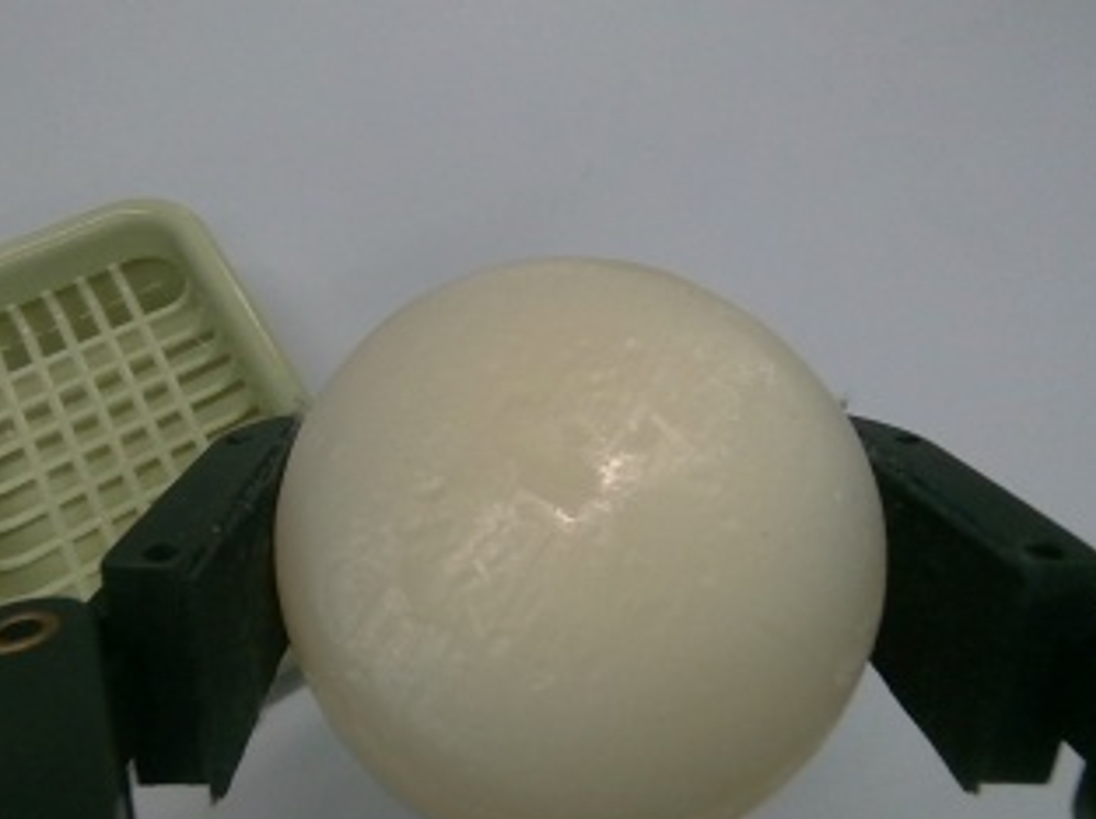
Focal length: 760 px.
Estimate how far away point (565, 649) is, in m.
0.064
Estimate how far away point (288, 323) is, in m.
0.215
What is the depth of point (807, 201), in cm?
24.6
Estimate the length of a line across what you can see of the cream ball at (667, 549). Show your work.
Actual span ≈ 5.9 cm
Edges: (278, 549), (880, 549)
Apparent span = 880 - 278 = 602 px
